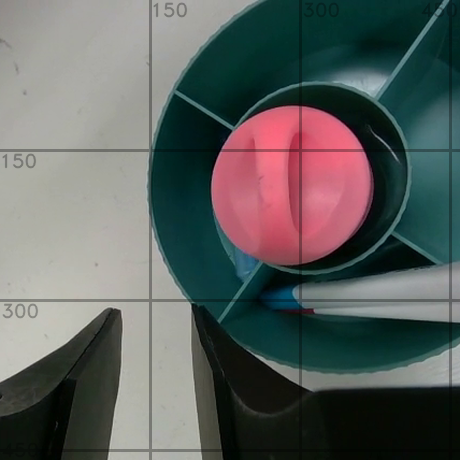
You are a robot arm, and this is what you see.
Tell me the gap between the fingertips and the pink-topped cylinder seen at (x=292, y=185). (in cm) 6.9 centimetres.
